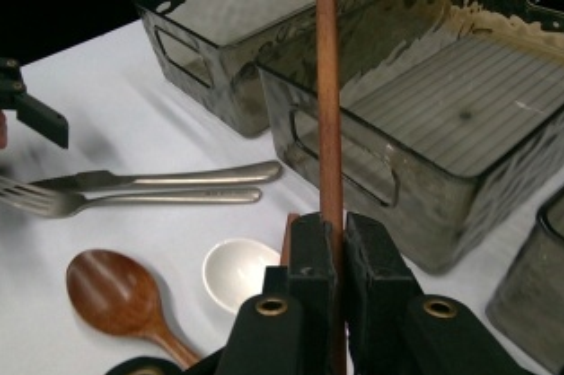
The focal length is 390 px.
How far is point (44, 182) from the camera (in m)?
0.305
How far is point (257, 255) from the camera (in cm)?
21.8
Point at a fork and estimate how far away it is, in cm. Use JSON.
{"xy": [49, 203], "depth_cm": 28.7}
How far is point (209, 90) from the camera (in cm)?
31.1
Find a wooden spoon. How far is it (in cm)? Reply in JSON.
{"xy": [114, 291], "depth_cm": 21.6}
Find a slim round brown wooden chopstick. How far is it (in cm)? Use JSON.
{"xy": [329, 144], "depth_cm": 11.1}
